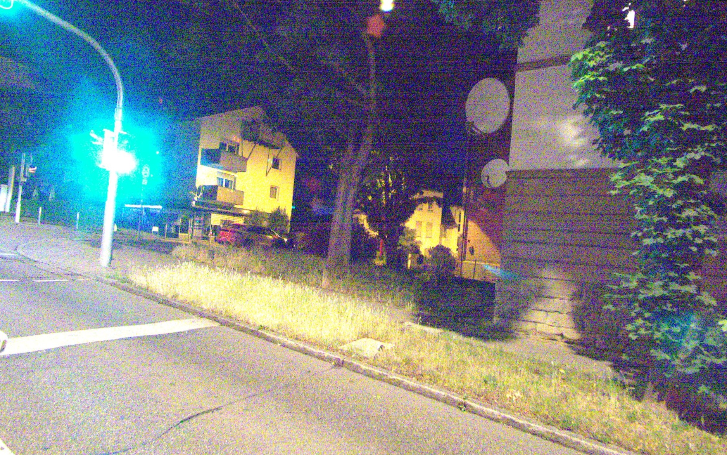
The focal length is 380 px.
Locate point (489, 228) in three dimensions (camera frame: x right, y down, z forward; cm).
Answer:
(681, 6, 2060)

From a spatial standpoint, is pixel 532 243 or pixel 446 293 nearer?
pixel 532 243

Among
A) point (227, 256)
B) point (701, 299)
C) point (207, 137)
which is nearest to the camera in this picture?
point (701, 299)

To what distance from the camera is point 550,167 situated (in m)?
7.02

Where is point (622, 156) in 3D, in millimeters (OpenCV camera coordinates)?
(2786, -735, 4120)

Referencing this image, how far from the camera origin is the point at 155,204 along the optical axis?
31.9 meters

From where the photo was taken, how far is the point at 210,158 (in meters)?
29.9

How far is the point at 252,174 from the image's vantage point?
34.0 metres

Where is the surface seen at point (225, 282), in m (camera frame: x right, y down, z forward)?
(-2.78, 1.05, 7.68)

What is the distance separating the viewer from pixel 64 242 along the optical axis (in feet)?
43.4

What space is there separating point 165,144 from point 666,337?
115 feet

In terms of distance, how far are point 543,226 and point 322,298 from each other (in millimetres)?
4619

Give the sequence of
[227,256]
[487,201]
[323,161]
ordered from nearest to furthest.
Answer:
[227,256] → [487,201] → [323,161]

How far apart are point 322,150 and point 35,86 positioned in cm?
1568

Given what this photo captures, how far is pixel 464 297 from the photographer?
425 inches

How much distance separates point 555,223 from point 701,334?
3426mm

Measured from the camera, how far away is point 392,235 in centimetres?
2338

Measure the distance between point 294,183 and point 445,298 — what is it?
100 feet

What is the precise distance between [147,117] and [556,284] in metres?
38.2

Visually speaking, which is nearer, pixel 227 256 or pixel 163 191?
pixel 227 256

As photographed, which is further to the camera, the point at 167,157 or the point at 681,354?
the point at 167,157

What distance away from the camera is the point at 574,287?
21.6 ft

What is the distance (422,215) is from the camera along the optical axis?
4173 cm
